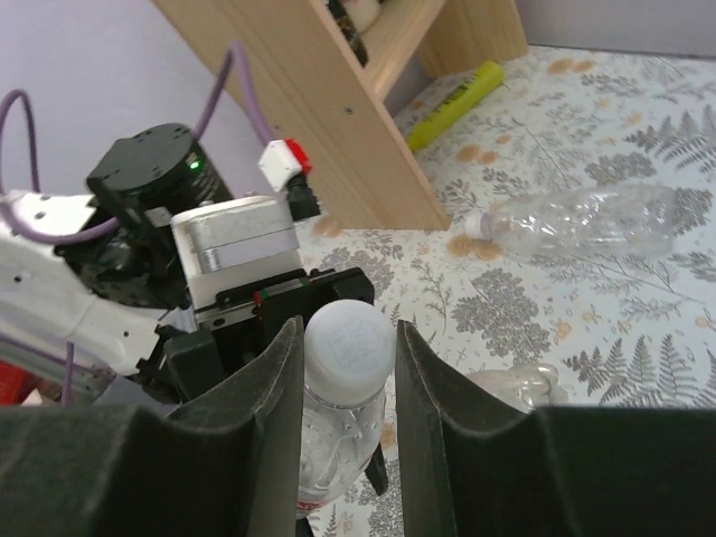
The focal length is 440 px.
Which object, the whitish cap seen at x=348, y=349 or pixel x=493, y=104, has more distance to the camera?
pixel x=493, y=104
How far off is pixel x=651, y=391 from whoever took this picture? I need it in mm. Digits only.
358
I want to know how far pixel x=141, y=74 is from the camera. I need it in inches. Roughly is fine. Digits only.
26
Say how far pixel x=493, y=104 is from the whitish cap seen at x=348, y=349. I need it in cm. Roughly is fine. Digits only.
68
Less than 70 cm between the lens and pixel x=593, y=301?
Yes.
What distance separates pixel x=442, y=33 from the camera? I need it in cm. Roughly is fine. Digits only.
77
